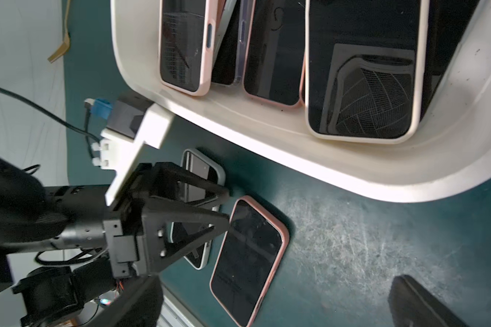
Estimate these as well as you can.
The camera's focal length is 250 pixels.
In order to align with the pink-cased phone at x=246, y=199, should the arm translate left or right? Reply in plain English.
With the gripper as reference, the pink-cased phone at x=246, y=199 sits to the left.

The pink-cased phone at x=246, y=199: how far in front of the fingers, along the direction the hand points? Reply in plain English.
For the fingertips to be even with the pink-cased phone at x=246, y=199, the arm must advance 16.7 cm.

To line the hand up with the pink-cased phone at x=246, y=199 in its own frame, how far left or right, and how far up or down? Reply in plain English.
To line the gripper up with the pink-cased phone at x=246, y=199 in its own frame, it should move 2.7 cm to the left and 8.3 cm down.

